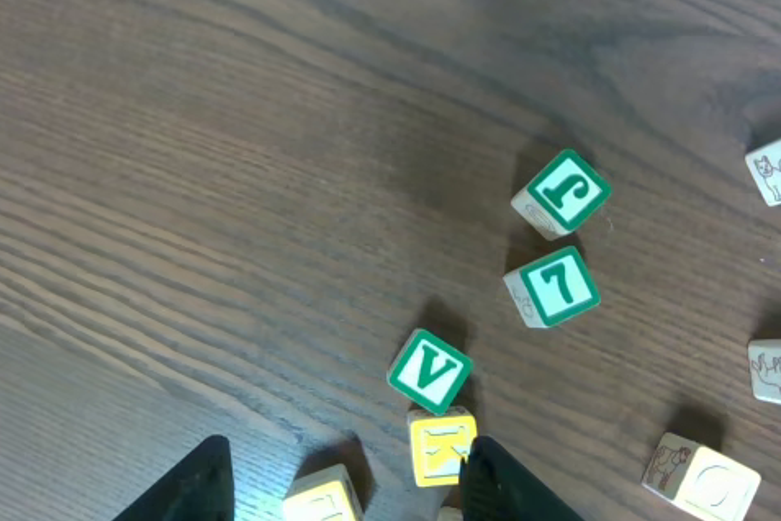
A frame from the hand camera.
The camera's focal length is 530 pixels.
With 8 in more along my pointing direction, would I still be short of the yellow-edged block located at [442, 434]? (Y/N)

N

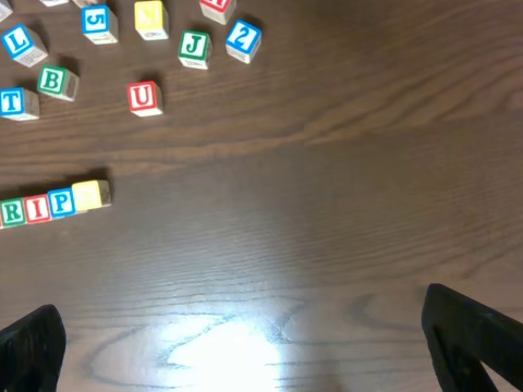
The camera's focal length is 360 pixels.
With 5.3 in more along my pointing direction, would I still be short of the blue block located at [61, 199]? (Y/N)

Y

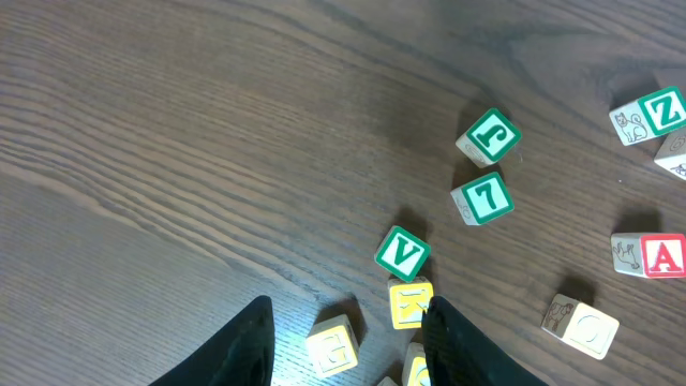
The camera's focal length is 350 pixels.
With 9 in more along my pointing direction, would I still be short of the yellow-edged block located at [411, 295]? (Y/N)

N

